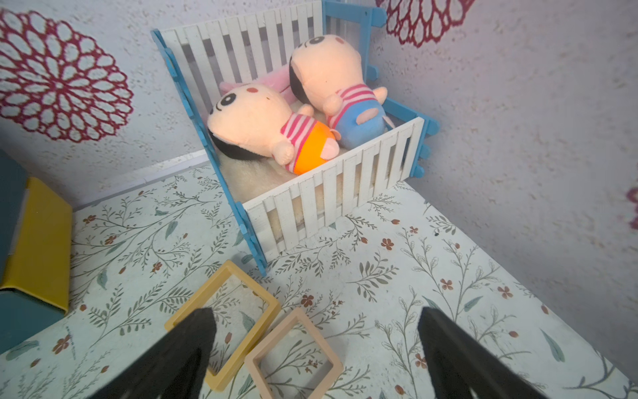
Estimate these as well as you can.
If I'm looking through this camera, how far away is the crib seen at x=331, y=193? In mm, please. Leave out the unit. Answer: 292
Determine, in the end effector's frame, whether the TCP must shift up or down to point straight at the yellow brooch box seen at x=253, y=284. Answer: down
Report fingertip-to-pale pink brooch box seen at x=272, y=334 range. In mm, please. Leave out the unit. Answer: 164
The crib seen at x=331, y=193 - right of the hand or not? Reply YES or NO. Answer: YES
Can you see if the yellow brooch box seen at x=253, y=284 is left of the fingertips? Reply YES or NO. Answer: YES
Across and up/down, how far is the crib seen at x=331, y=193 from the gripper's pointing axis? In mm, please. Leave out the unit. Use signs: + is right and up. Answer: (18, -40)
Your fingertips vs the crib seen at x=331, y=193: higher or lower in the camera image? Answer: lower
